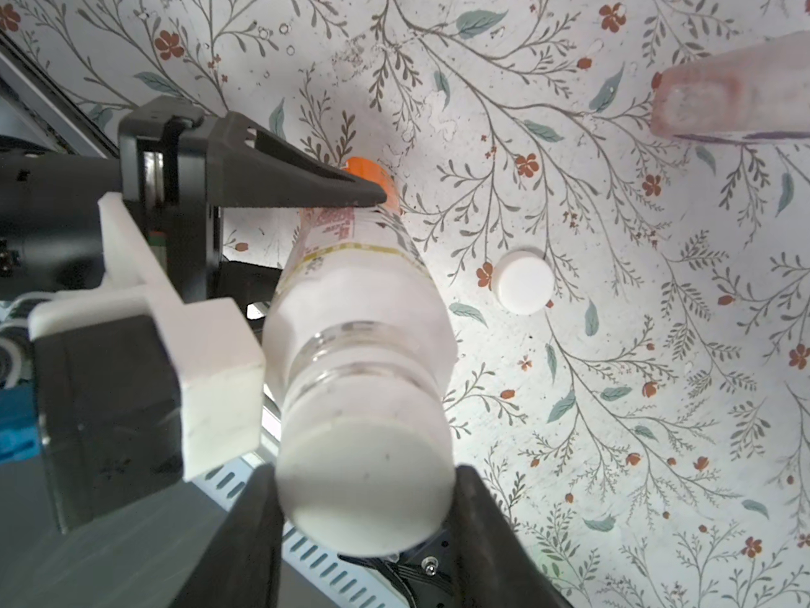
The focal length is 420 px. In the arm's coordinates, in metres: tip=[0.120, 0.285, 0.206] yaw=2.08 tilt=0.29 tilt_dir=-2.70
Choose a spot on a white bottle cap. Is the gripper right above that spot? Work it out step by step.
White bottle cap: at (364, 484)
Where the gripper would land: (368, 492)
Gap right in the image ≈ -0.001 m
Gap up in the image ≈ 0.011 m
Image right, in the arm's axes = (cos(yaw), sin(yaw)) = (cos(2.08), sin(2.08)) = (-0.487, 0.873)
Image up, in the arm's axes = (-sin(yaw), cos(yaw)) = (-0.873, -0.487)
Move = gap right · image right + gap up · image up = -0.001 · (-0.487, 0.873) + 0.011 · (-0.873, -0.487) = (-0.009, -0.006) m
Target = tip + move = (0.120, 0.285) + (-0.009, -0.006) = (0.111, 0.279) m
Length of the move = √((-0.009)² + (-0.006)²) = 0.011 m
Lined up (within 0.02 m)? 0.011 < 0.02, so yes
